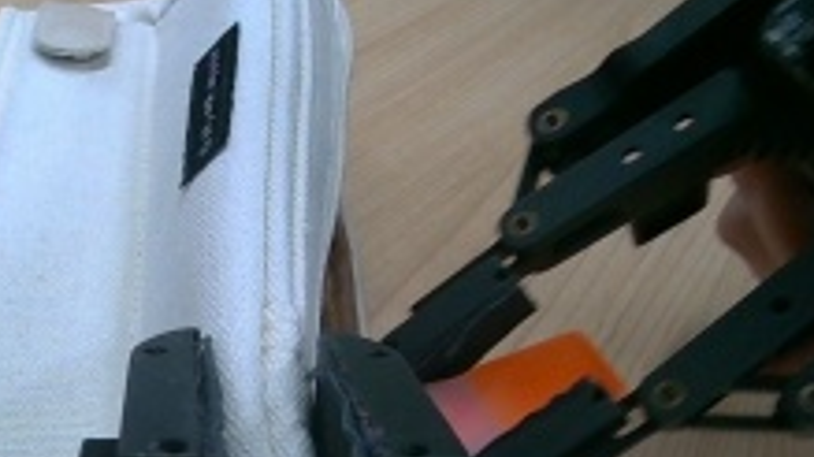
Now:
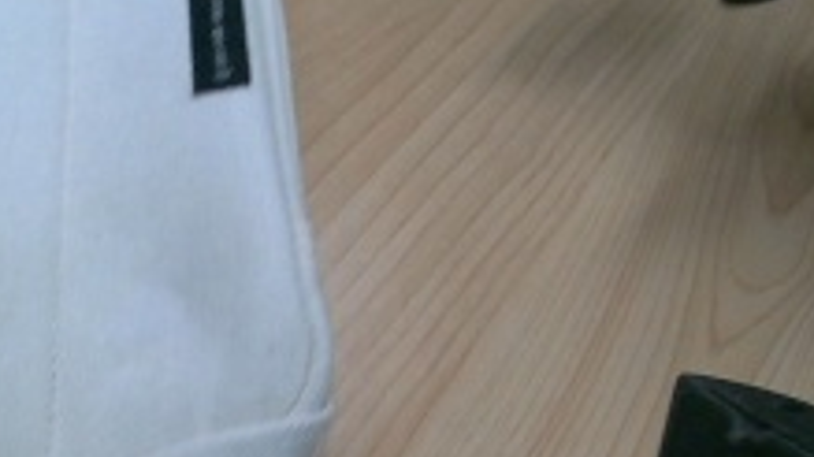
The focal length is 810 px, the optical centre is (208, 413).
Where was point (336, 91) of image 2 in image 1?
[405, 249]
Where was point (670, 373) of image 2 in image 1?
out of view
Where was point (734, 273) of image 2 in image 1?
out of view
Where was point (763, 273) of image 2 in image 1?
out of view
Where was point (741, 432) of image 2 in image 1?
on the gripper
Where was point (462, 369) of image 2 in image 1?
out of view
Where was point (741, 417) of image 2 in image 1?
on the gripper
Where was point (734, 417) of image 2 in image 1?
on the gripper
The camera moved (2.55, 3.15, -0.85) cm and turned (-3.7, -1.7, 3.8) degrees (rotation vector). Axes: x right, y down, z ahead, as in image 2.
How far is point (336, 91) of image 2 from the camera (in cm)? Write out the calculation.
In image 1: (405, 249)
Lens distortion: small
Without the rotation = (405, 249) rotated by (3.7, 1.7, -3.8) degrees = (421, 178)
Disparity in y = 178 - 91 = 87 px
Pixels from centre = 178 - 413 = -235 px
Depth = (focal length × move down - pixels from centre × move ahead) / disparity = (810 × 3.15 - (-235) × (-0.85)) / 87 = (2551.5 - 199.75) / 87 = 2351.75 / 87 = 27.0 cm
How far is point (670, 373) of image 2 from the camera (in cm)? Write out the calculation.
In image 1: out of view, so can't triangulate
Depth ≈ 22.3 cm
